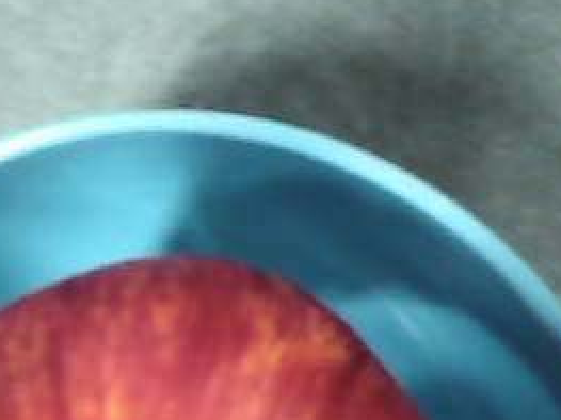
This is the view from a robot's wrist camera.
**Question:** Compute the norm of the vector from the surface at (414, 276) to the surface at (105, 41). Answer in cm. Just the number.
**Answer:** 7.3

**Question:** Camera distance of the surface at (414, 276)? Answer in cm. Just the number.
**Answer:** 14.5

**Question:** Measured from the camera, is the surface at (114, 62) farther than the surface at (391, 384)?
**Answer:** Yes

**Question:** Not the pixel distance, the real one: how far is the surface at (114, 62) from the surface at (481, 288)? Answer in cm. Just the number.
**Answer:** 8.2

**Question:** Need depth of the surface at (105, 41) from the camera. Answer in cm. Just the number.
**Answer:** 17.7

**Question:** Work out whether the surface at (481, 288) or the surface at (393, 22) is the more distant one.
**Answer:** surface at (393, 22)

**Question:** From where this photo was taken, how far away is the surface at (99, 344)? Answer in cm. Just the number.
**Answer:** 8.9

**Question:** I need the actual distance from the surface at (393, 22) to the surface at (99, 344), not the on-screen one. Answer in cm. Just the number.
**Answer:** 10.2

